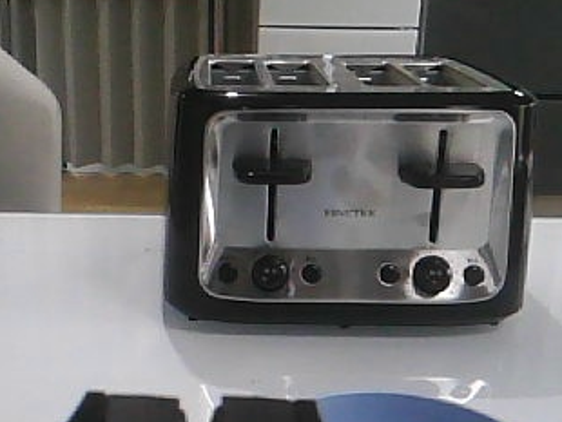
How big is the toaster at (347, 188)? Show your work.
Real size ≈ 25.3 cm
Edge pixels: (168, 185), (529, 193)
Size in pixels = sqrt((529 - 168)^2 + (193 - 185)^2) = 361 px
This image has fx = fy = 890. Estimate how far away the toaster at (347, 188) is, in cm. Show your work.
Distance from the camera = focal length * real size / size in pixels = 890 * 25.3 / 361 = 62.4 cm
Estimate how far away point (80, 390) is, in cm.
56.4
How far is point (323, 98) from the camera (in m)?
0.604
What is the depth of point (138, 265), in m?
0.789
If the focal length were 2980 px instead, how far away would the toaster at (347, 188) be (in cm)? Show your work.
Distance from the camera = focal length * real size / size in pixels = 2980 * 25.3 / 361 = 208.8 cm
